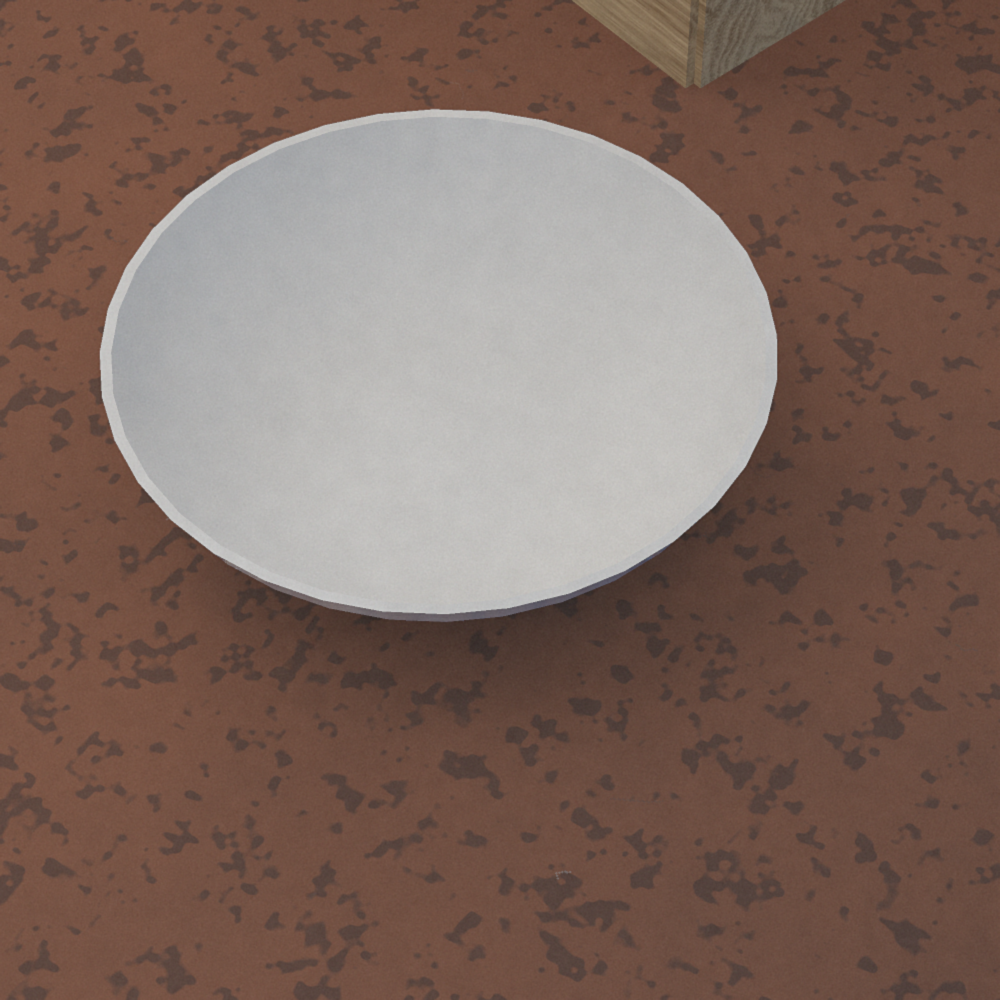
Give me the depth of the bowl located at (438, 364). (Unit: millimeters) Tell me briefly. -> Around 859 mm.
Distance of the surface at (240, 201) from the lens? (Unit: millimeters) Tell me briefly. -> About 857 mm from the camera.
So how far is the bowl located at (438, 364) from the surface at (521, 904)? (Unit: millimeters) Tell me briefly. -> roughly 177 mm
